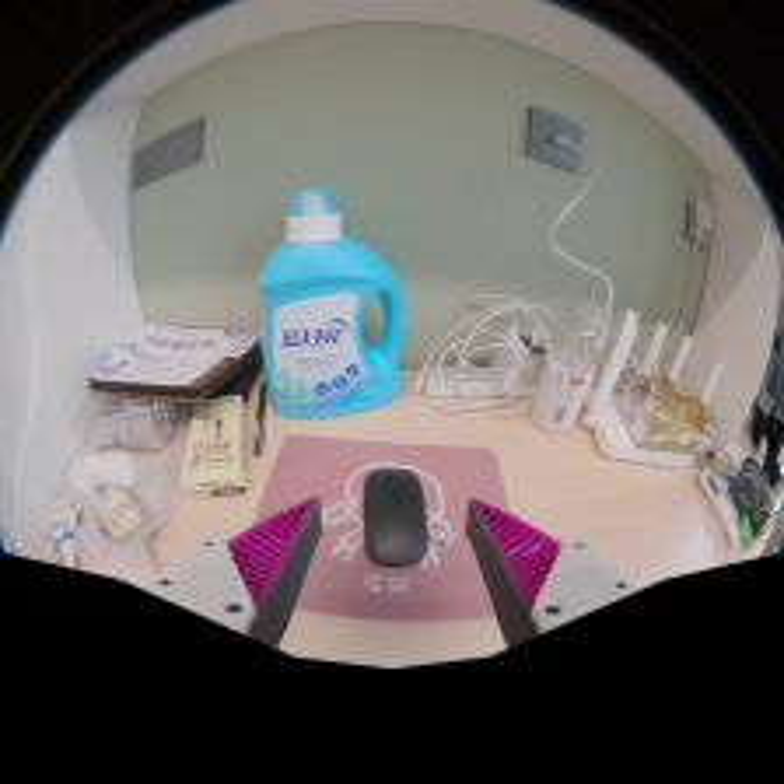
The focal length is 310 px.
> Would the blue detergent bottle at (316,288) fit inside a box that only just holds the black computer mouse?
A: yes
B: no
B
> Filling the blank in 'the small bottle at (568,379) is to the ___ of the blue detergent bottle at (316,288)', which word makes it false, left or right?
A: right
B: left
B
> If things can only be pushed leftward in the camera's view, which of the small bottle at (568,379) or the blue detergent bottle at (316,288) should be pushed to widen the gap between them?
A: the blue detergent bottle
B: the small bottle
A
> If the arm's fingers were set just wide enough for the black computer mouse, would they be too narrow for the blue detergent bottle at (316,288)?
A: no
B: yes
B
